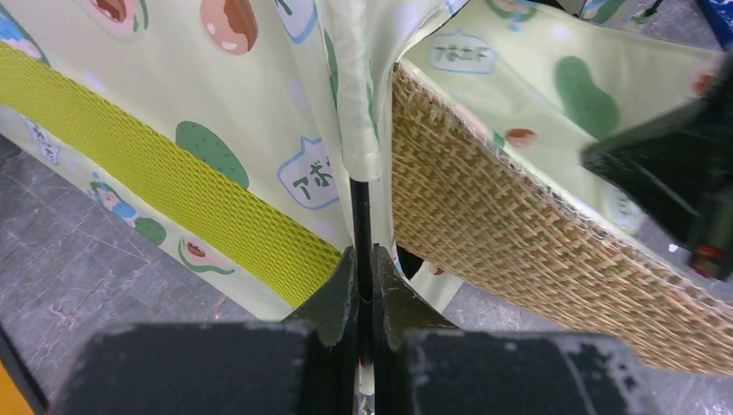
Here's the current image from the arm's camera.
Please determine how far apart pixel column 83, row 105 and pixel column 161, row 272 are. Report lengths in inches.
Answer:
5 inches
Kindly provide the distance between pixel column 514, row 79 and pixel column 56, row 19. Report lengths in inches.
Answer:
10 inches
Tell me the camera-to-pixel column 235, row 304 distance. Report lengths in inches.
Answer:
11 inches
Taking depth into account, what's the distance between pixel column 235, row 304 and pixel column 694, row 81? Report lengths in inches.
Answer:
13 inches
